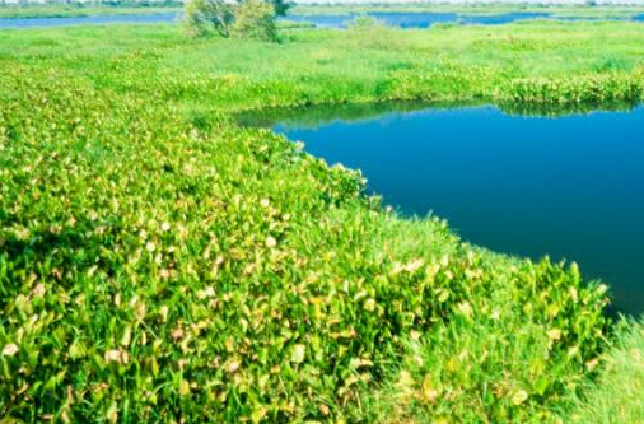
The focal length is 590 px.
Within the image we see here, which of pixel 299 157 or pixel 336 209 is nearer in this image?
pixel 336 209

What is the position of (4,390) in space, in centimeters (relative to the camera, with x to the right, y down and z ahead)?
(-205, 115, 415)

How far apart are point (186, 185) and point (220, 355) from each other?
4.94 m

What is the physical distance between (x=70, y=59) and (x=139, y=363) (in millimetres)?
31953

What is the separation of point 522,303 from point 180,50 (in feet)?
113

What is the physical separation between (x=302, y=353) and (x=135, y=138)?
9121mm

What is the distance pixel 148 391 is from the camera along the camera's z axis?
4.34m

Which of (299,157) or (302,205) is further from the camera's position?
(299,157)

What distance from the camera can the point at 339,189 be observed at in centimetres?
1023

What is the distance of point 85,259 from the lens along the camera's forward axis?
265 inches

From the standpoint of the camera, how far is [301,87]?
78.1ft

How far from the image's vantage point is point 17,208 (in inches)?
315

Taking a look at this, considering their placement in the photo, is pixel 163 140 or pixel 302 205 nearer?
pixel 302 205

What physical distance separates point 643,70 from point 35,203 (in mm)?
26973

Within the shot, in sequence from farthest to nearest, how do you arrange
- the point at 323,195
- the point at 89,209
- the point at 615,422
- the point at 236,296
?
the point at 323,195 > the point at 89,209 > the point at 236,296 > the point at 615,422

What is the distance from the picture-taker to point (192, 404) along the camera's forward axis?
14.2ft

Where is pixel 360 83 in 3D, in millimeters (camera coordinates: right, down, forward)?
(1674, -5509, 24670)

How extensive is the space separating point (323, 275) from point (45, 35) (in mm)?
57216

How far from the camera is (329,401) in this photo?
4.71 metres

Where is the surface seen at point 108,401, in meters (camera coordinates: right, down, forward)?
(-1.42, 1.26, 4.21)

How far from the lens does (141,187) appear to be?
918 cm

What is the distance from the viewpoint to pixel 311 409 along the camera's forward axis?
464 cm

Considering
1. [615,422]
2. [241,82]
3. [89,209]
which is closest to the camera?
[615,422]
